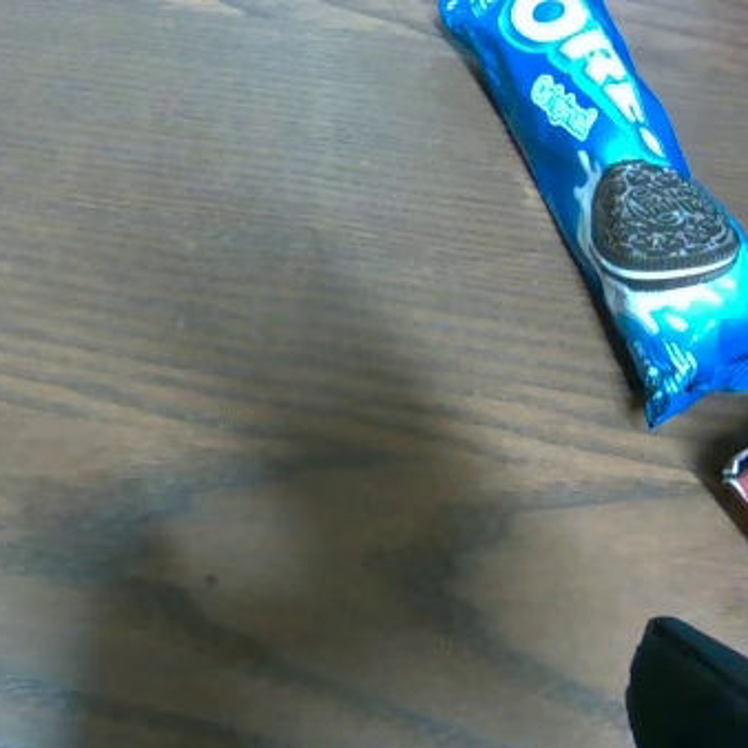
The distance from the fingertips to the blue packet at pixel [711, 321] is 164 mm.
